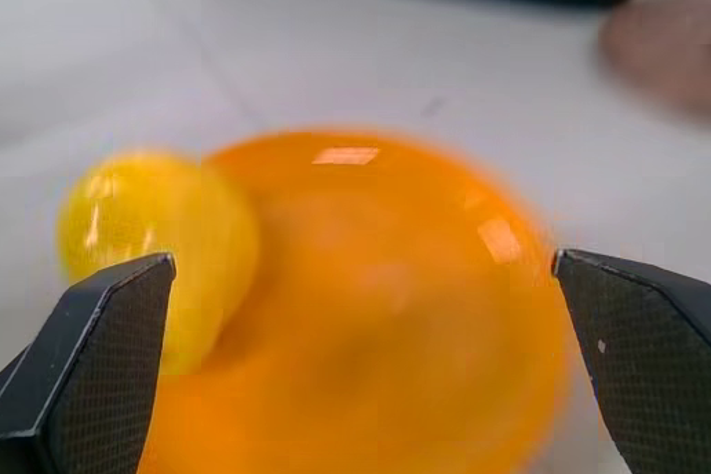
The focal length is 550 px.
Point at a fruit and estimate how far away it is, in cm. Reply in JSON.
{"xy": [141, 204], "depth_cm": 19.7}
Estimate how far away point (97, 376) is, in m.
0.069
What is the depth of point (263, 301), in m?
0.239
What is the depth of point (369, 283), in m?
0.242
